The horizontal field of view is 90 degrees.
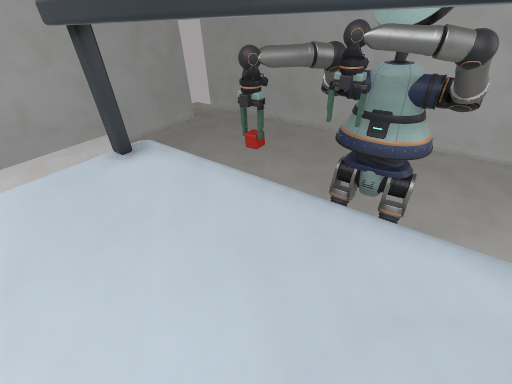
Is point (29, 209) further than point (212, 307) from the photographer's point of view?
Yes

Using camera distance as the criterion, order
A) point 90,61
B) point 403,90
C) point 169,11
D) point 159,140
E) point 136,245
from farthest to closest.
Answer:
point 159,140 > point 403,90 > point 90,61 > point 136,245 > point 169,11

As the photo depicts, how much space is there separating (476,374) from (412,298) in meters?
0.05

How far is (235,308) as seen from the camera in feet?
0.57

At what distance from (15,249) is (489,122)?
154.03 inches

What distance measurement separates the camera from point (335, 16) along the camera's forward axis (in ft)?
10.55

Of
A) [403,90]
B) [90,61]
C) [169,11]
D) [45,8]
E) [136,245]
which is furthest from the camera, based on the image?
[403,90]

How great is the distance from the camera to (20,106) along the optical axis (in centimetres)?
276.5

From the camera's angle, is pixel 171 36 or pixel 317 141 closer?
pixel 317 141

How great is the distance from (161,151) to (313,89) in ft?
12.70

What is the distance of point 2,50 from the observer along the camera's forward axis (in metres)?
2.53

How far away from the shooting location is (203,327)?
0.16 metres

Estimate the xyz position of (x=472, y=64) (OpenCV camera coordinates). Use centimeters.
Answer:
(53.0, -31.2, 62.3)

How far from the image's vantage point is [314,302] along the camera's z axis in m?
0.18

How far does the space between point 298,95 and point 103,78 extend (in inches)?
158.44

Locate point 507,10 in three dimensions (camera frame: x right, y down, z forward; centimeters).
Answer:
(235.2, -169.7, 238.0)

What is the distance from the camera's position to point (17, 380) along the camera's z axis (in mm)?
143

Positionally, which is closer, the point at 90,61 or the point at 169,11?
the point at 169,11

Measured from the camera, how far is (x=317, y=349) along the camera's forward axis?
15.1cm

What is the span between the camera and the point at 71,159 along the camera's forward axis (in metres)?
1.56

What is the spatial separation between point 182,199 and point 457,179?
10.769 ft

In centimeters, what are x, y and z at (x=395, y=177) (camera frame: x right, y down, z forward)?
(62.8, -6.5, 114.6)

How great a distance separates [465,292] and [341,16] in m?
3.87
